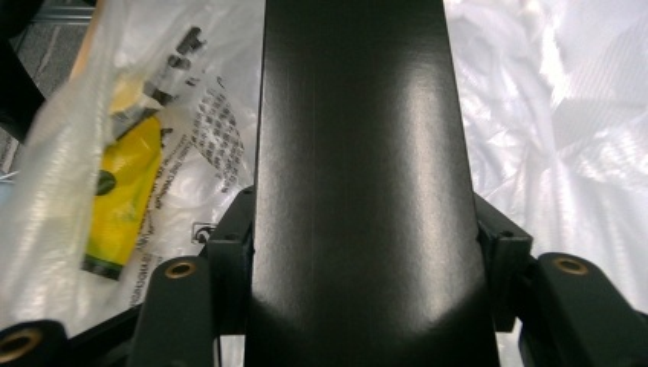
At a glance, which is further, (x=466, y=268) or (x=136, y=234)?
(x=136, y=234)

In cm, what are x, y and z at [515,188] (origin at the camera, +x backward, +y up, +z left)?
(-16.7, -0.3, -9.7)

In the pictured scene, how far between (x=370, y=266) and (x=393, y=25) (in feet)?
0.18

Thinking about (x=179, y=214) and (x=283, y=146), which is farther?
(x=179, y=214)

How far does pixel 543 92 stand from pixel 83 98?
0.22 metres

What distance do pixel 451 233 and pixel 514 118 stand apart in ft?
0.48

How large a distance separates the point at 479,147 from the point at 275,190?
0.470 ft

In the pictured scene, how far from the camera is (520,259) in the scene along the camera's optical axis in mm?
66

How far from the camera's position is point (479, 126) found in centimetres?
17.8

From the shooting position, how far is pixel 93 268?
0.13 m

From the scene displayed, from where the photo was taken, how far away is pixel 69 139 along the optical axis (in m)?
0.11

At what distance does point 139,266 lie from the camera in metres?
0.15

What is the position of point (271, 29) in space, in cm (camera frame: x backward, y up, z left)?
(-7.8, 3.6, 1.2)

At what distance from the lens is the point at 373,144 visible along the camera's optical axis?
6.8 centimetres

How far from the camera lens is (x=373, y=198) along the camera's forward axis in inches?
2.55

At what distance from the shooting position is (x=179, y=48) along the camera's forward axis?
0.15 metres

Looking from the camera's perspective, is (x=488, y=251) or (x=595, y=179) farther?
(x=595, y=179)

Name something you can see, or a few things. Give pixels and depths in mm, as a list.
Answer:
- yellow packet (123, 193): 146 mm
